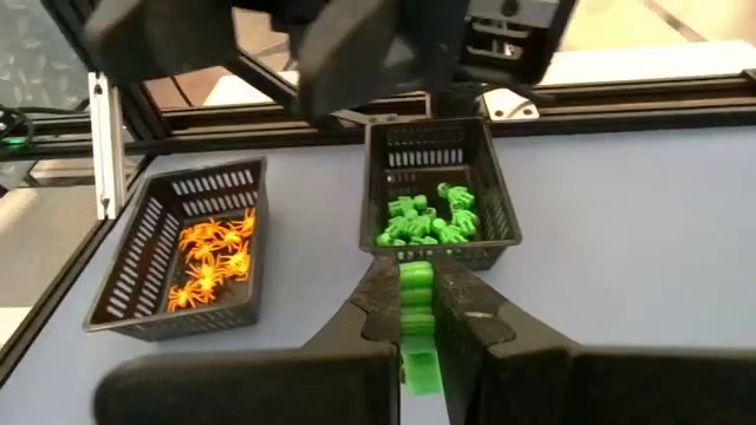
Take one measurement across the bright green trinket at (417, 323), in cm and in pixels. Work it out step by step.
Actual span ≈ 3.5 cm
Edges: (413, 262), (423, 394)
Span in pixels = √((423 - 413)² + (394 - 262)²) = 132 px
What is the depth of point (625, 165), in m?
0.370
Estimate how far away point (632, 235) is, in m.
0.315
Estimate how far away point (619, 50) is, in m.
0.506
